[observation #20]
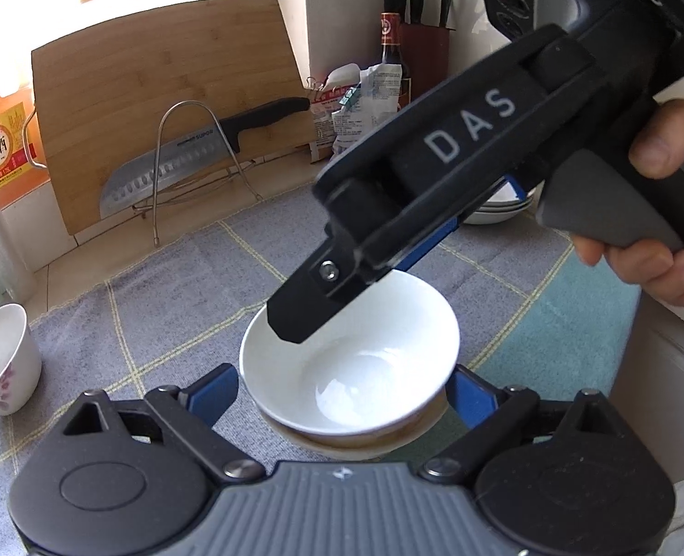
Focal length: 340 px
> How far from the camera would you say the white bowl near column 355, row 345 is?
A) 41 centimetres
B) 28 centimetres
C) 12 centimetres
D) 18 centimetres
D
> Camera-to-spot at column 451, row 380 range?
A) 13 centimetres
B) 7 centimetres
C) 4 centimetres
A
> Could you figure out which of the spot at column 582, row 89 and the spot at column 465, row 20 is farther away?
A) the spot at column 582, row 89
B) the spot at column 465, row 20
B
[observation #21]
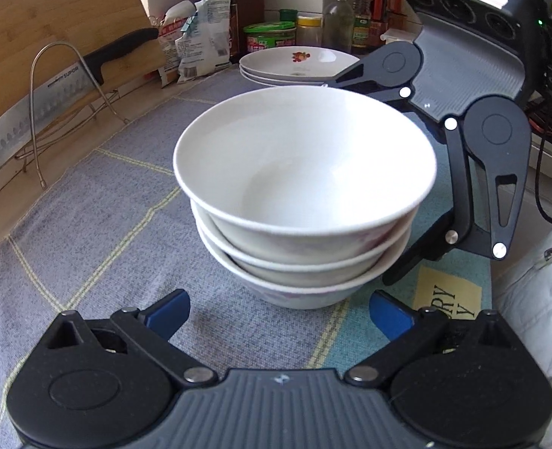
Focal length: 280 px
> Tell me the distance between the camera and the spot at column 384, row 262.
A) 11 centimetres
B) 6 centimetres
A
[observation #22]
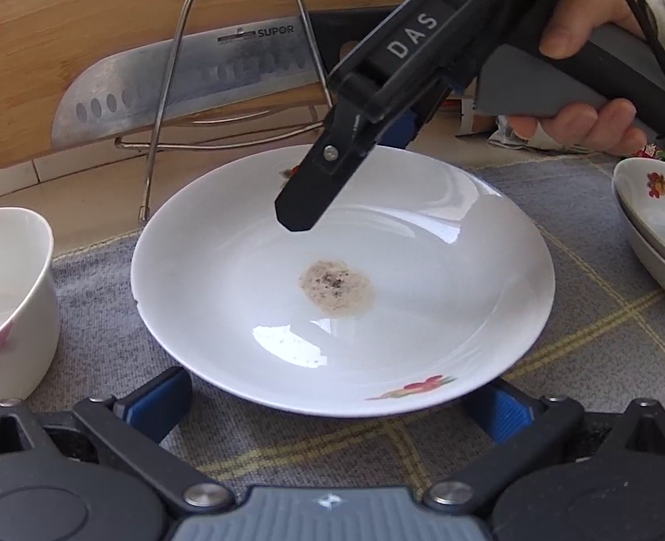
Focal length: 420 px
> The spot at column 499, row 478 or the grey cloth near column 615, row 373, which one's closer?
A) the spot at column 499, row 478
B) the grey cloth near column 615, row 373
A
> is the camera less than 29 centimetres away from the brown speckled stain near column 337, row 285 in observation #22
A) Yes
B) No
A
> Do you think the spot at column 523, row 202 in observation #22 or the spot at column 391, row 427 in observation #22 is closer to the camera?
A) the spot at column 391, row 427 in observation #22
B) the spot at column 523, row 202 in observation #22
A
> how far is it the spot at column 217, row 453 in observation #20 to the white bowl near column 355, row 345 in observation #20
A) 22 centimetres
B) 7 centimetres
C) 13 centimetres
C
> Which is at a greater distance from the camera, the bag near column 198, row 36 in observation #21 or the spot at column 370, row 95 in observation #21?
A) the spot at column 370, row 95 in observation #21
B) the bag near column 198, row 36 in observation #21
B
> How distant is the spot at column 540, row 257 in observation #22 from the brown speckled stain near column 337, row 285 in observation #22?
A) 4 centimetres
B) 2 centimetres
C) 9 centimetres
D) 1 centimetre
C
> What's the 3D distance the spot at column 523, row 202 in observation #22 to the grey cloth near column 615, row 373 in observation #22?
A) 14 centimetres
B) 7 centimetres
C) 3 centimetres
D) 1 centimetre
A
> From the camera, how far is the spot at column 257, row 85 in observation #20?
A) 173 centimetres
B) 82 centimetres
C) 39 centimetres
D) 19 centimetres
C
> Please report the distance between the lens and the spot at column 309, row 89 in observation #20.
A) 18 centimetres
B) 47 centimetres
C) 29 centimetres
B
